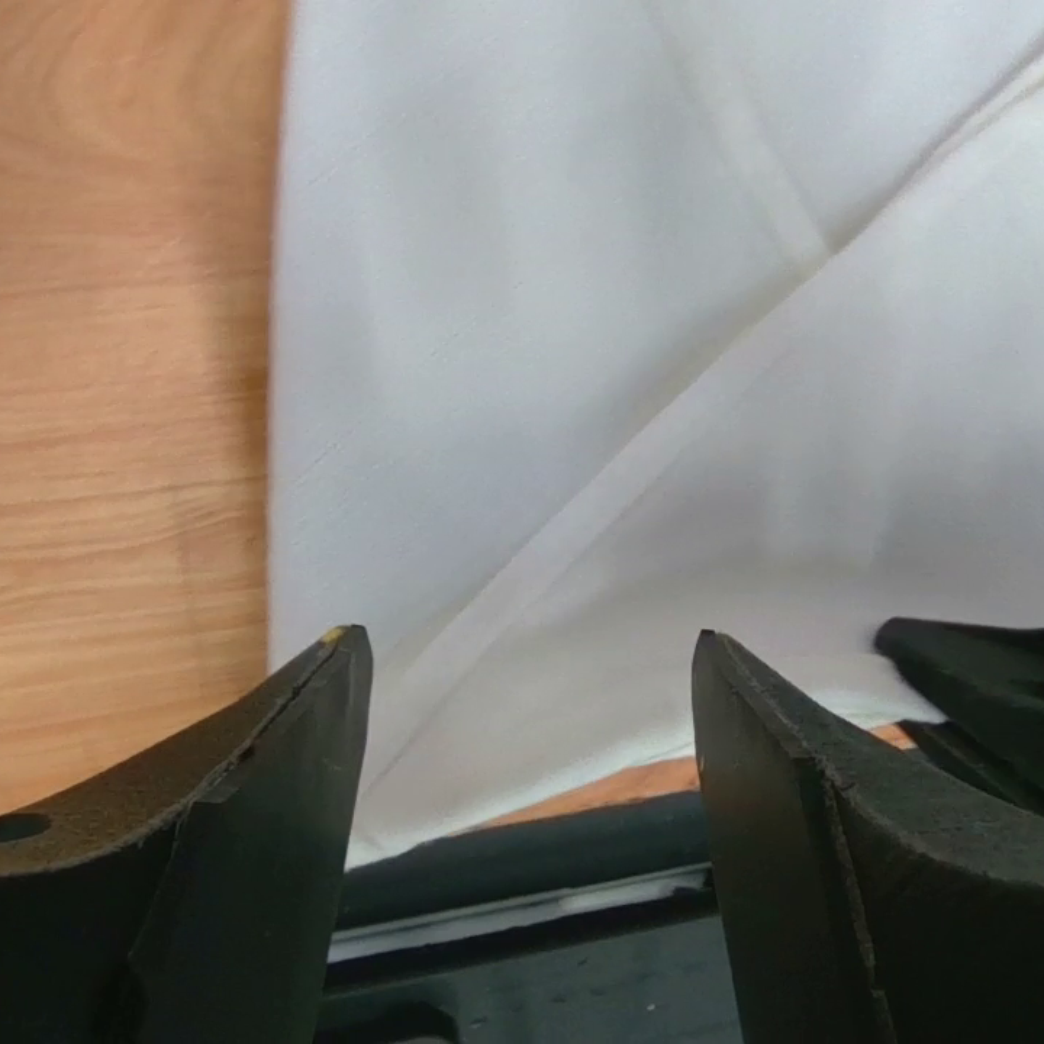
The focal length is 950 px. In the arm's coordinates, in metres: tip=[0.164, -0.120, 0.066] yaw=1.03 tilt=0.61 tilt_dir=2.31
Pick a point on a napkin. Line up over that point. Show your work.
Napkin: pixel (730, 371)
Where the gripper would land: (479, 538)
Offset right in the picture ≈ 0.055 m
Offset up in the picture ≈ 0.035 m
Picture right, in the arm's axes = (cos(yaw), sin(yaw)) = (cos(1.03), sin(1.03)) = (0.515, 0.857)
Picture up, in the arm's axes = (-sin(yaw), cos(yaw)) = (-0.857, 0.515)
Move = offset right · picture right + offset up · picture up = 0.055 · (0.515, 0.857) + 0.035 · (-0.857, 0.515) = (-0.002, 0.065) m
New position = tip + move = (0.164, -0.120) + (-0.002, 0.065) = (0.162, -0.055) m
Length of the move = √((-0.002)² + 0.065²) = 0.065 m
Already lined up (within 0.02 m)? 0.065 ≥ 0.02, so no
